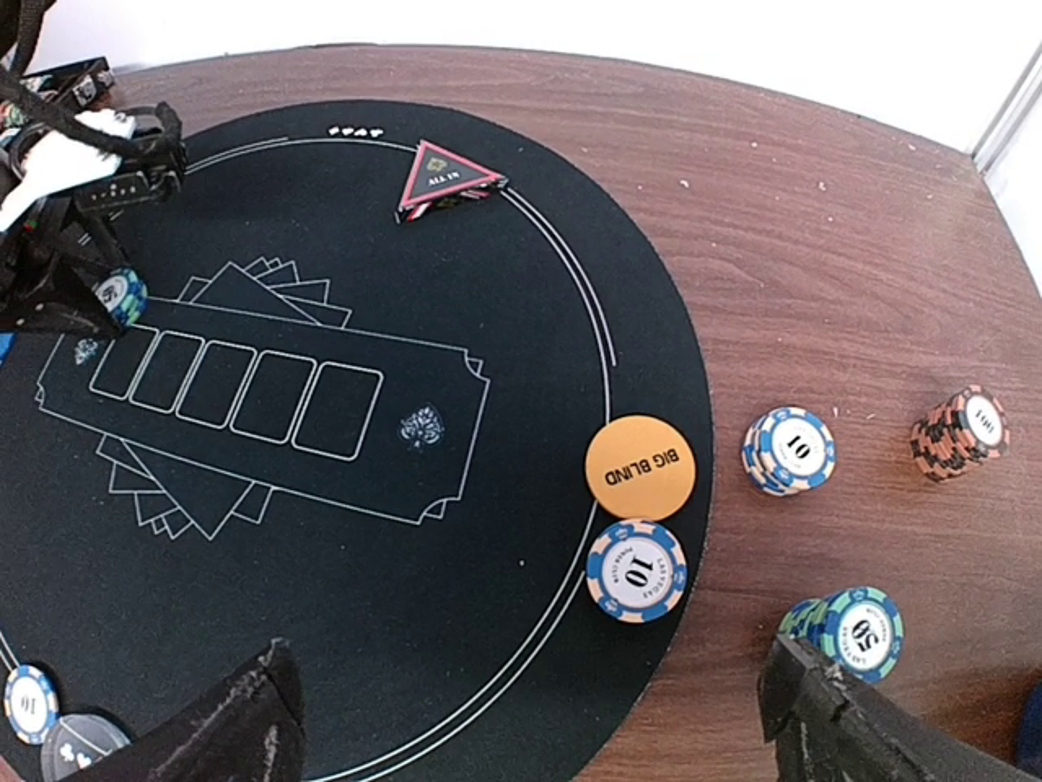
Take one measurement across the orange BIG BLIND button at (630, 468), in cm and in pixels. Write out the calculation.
Real size ≈ 4.9 cm
Edge pixels: (585, 468), (696, 468)
Size in the image = 696 − 585 = 111 px
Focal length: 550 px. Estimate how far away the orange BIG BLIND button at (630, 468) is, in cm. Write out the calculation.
Distance = focal length × real size ÷ size in the image = 550 × 4.9 ÷ 111 = 24.3 cm
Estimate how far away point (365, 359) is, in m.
0.259
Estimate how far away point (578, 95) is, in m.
0.376
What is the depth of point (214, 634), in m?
0.193
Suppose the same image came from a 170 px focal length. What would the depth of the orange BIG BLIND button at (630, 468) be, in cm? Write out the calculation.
Distance = focal length × real size ÷ size in the image = 170 × 4.9 ÷ 111 = 7.5 cm
